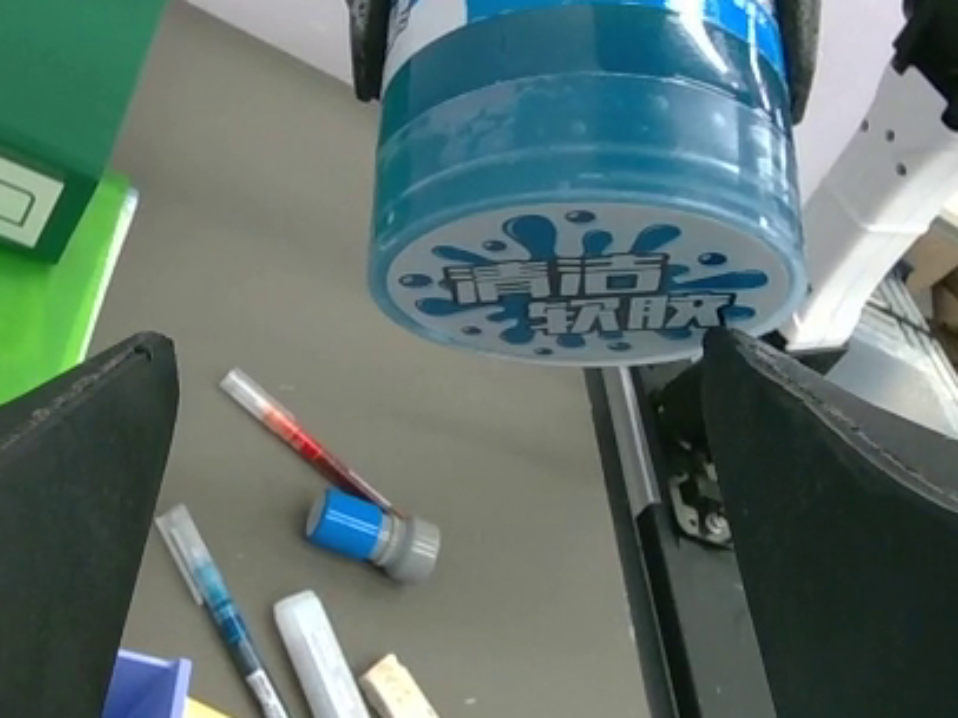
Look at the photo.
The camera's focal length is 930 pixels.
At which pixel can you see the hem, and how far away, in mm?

Can't see any hem

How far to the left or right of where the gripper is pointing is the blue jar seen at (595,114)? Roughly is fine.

Right by 20 mm

